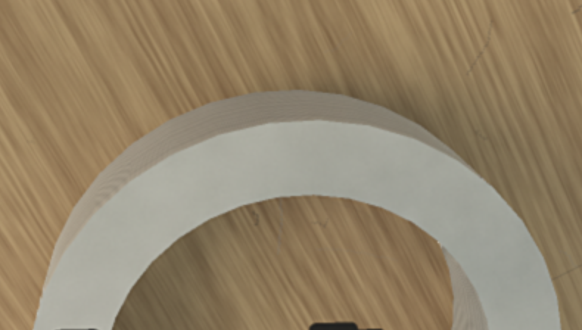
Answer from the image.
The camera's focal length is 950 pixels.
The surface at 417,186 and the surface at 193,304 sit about 2.3 inches from each other.
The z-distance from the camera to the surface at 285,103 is 7.1 inches.
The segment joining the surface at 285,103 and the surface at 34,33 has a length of 2.0 inches.
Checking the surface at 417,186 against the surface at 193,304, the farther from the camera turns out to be the surface at 193,304.
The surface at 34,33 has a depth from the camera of 7.1 inches.
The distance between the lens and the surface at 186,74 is 7.4 inches.
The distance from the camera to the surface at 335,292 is 8.1 inches.
